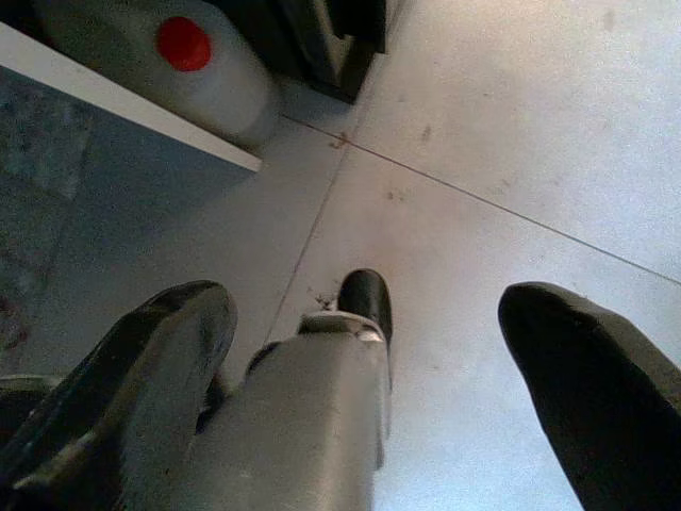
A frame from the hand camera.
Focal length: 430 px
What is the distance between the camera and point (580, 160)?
55.4cm.

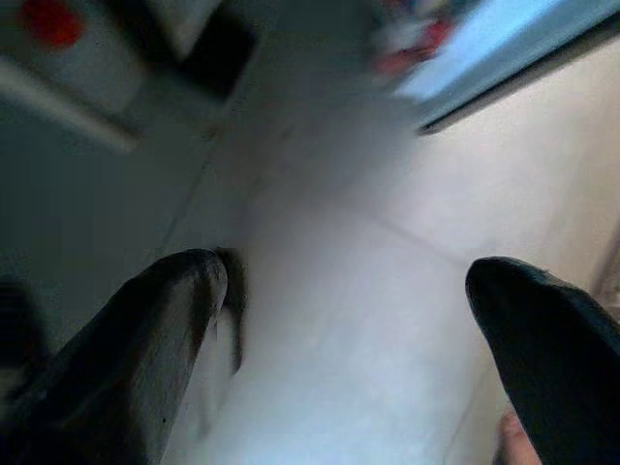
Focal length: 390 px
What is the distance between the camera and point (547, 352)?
7.0cm.

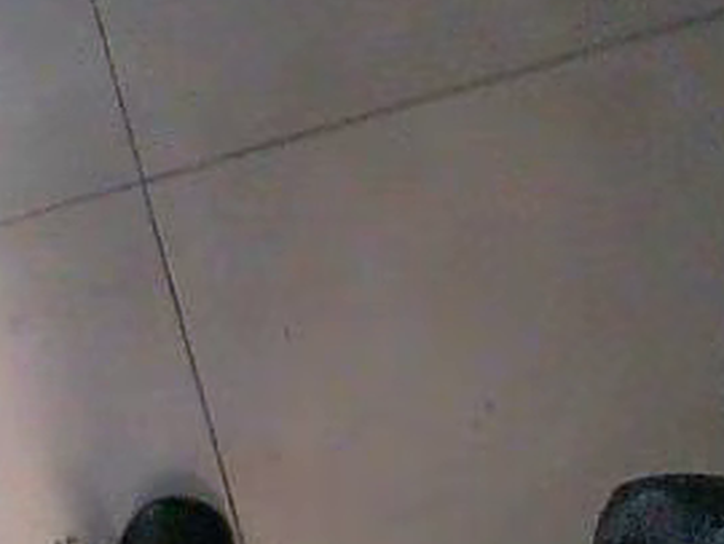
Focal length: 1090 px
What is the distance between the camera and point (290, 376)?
61.0cm.

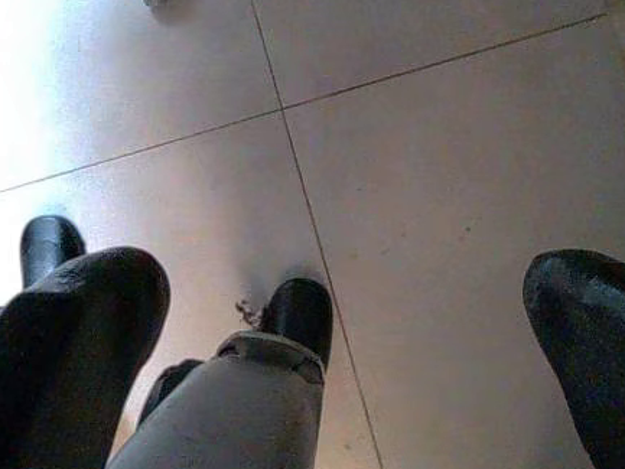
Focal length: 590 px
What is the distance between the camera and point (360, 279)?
61.9cm.

